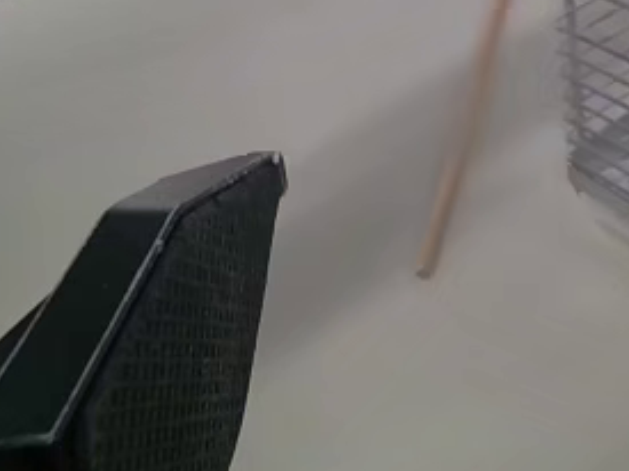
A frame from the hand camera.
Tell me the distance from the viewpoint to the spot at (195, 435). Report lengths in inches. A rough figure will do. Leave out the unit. 3
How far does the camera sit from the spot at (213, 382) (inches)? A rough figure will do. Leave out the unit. 3
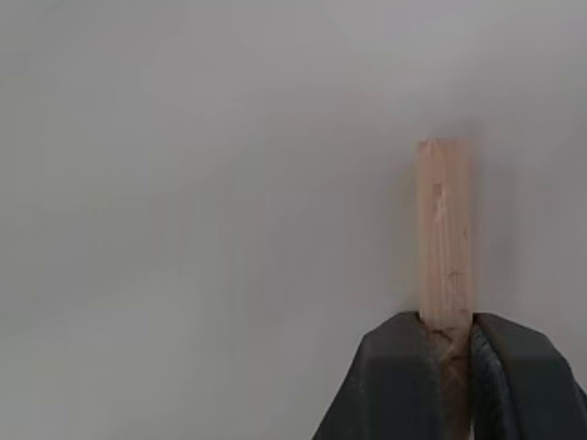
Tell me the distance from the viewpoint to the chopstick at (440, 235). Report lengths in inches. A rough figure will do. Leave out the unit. 4
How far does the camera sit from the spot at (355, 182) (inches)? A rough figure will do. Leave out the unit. 4
